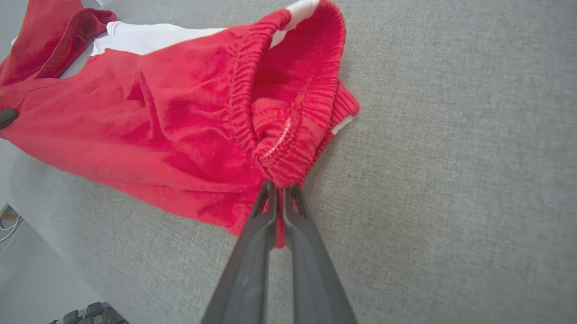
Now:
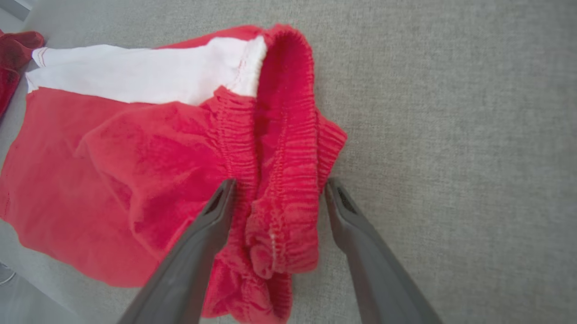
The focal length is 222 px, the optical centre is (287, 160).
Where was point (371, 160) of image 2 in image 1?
[386, 136]
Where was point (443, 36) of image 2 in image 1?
[459, 50]
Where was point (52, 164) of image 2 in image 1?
[101, 108]
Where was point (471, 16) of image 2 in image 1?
[484, 39]
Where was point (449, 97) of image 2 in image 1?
[459, 94]
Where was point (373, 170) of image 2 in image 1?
[386, 144]
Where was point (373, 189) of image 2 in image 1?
[384, 159]
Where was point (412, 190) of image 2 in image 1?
[419, 163]
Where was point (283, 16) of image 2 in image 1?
hidden
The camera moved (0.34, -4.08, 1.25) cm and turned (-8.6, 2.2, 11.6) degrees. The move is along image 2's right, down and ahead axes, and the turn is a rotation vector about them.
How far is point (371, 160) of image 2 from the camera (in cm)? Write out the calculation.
In image 1: (386, 136)
Lens distortion: small
Without the rotation = (386, 136) rotated by (8.6, -2.2, -11.6) degrees = (369, 83)
Disparity in y = 83 - 160 = -77 px
Pixels from centre = 83 - 160 = -77 px
Depth = (focal length * move down - pixels from centre * move ahead) / disparity = (222 * (-4.08) - (-77) * 1.25) / (-77) = (-905.76 - (-96.25)) / (-77) = -809.51 / (-77) = 10.5 cm
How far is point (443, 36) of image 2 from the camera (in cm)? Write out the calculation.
In image 1: (459, 50)
Lens distortion: small
Without the rotation = (459, 50) rotated by (8.6, -2.2, -11.6) degrees = (432, -27)
Disparity in y = -27 - 36 = -63 px
Pixels from centre = -27 - 160 = -187 px
Depth = (focal length * move down - pixels from centre * move ahead) / disparity = (222 * (-4.08) - (-187) * 1.25) / (-63) = (-905.76 - (-233.75)) / (-63) = -672.01 / (-63) = 10.7 cm
